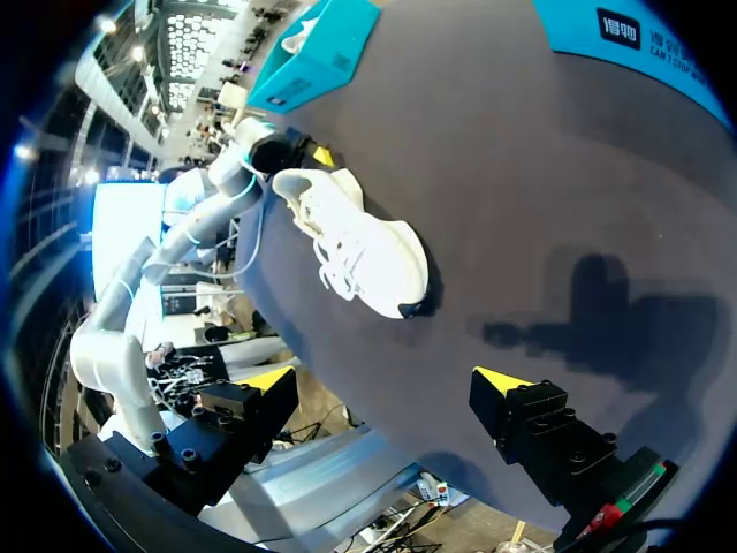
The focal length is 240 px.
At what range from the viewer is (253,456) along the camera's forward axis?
62 millimetres

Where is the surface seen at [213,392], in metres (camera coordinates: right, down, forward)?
(-0.064, 0.041, 0.067)

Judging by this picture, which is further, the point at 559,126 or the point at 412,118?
the point at 412,118

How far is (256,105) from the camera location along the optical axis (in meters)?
0.515

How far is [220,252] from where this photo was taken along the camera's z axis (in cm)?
253.2

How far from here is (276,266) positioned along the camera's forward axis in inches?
23.00

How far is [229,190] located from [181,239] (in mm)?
176

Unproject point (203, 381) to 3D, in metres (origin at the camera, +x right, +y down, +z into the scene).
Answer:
(-1.268, 0.690, 1.235)

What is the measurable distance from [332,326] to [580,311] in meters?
0.387

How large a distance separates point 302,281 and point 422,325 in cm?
30.0

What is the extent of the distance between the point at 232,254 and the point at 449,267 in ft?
10.800

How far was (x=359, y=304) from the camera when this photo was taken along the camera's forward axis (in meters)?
0.381

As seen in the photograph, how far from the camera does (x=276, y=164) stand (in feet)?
1.326

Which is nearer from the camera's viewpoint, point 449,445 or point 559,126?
point 559,126

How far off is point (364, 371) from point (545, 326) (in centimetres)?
28.3

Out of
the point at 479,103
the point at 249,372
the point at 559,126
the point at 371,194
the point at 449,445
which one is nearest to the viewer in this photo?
the point at 559,126

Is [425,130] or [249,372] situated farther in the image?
[249,372]

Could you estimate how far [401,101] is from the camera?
30.9 centimetres

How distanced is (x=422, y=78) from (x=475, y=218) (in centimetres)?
25.5

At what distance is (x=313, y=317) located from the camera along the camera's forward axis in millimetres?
472

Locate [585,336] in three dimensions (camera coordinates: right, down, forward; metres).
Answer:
(0.200, 0.054, 0.176)

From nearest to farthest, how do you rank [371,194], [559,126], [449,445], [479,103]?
[559,126], [479,103], [449,445], [371,194]

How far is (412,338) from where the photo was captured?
317mm
